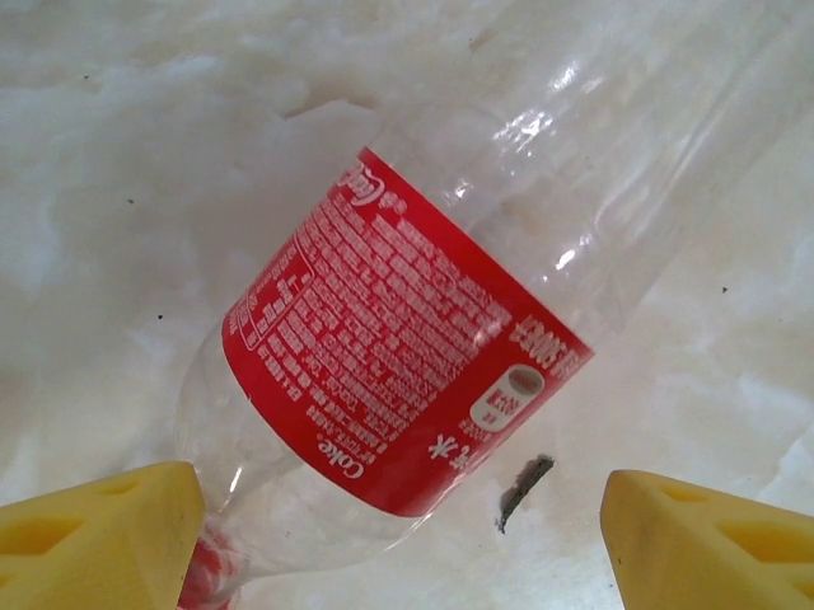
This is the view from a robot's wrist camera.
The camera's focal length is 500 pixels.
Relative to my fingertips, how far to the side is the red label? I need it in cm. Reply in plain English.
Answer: 0.3 cm to the left, roughly.
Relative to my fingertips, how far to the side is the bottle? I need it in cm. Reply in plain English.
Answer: 4.2 cm to the right, roughly.
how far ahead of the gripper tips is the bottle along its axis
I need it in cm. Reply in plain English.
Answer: About 8.4 cm along the axis.
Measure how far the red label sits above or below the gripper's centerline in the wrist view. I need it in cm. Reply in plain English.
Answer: 3.0 cm up.
